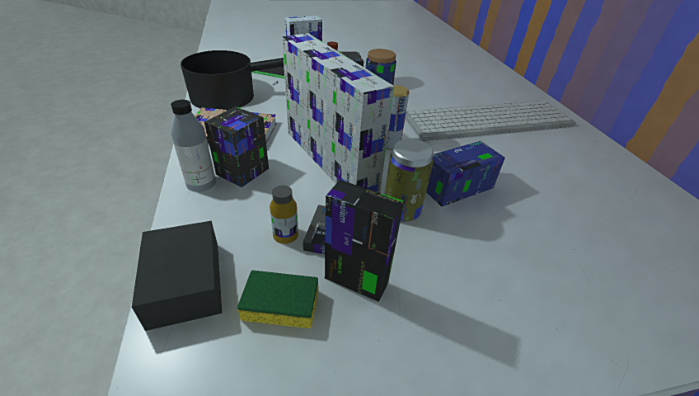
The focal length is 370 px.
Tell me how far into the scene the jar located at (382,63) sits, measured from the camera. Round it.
About 101 centimeters.
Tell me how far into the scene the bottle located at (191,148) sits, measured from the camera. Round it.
About 63 centimeters.
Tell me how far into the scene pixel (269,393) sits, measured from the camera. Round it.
About 43 centimeters.
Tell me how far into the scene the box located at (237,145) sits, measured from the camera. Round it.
About 65 centimeters.
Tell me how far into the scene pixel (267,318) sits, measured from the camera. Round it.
About 48 centimeters.
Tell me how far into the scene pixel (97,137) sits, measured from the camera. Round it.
About 201 centimeters.
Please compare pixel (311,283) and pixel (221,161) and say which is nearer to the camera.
Pixel (311,283).
